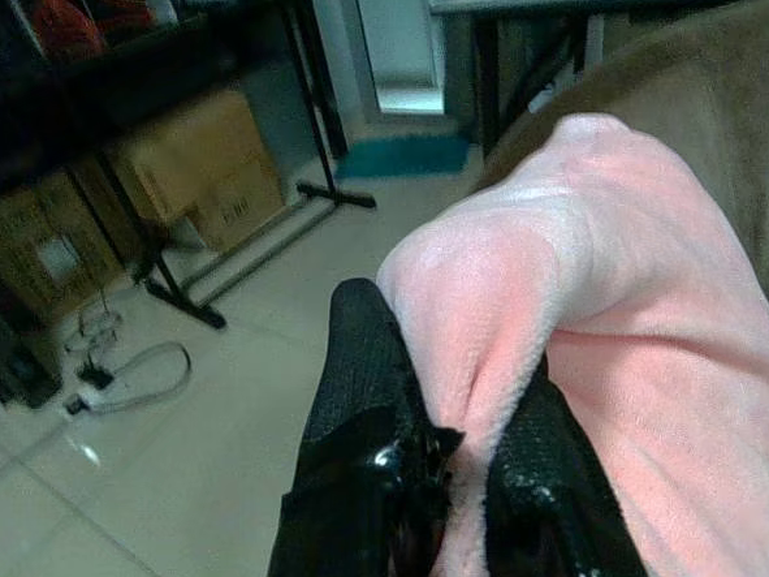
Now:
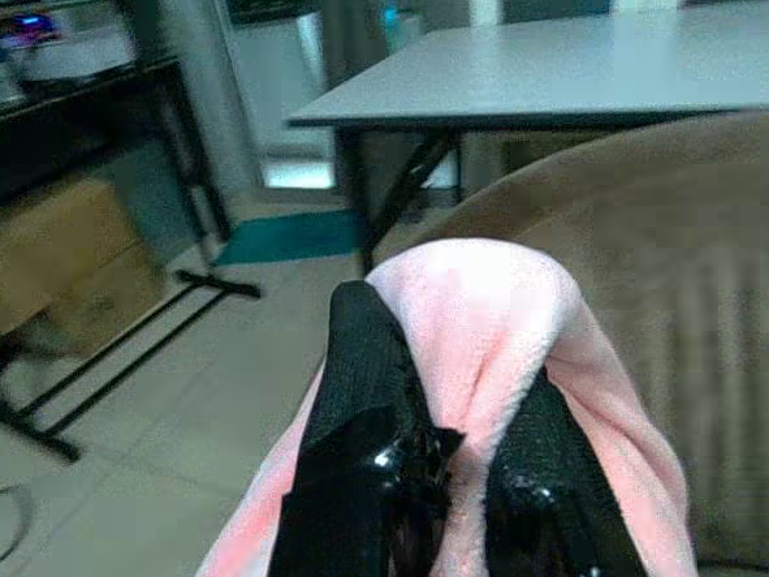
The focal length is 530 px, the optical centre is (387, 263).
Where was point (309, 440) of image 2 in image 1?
on the gripper
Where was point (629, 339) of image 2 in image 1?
[754, 169]
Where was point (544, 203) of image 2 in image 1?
[685, 54]
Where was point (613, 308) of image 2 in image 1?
[742, 141]
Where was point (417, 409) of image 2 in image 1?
on the gripper
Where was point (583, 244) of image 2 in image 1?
[720, 86]
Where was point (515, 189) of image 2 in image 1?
[659, 45]
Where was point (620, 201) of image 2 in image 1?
[760, 49]
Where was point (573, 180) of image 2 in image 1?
[715, 34]
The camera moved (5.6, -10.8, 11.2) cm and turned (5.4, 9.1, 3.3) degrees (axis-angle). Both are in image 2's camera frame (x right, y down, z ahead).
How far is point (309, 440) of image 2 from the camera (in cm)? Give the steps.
Same point in image 1: it moves with the camera, so can't triangulate
Estimated depth ≈ 6.2 cm
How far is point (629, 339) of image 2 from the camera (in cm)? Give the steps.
Same point in image 1: (754, 169)
Lens distortion: small
With the camera's turn undone = (754, 169) rotated by (-5.4, -9.1, -3.3) degrees = (633, 209)
Shift in y = 209 - 339 = -130 px
Pixels from centre = 209 - 263 = -54 px
Depth = (focal length · move down - pixels from centre · move ahead) / shift = (530 · (-10.8) - (-54) · 11.2) / (-130) = (-5724 - (-604.8)) / (-130) = -5119.2 / (-130) = 39.4 cm
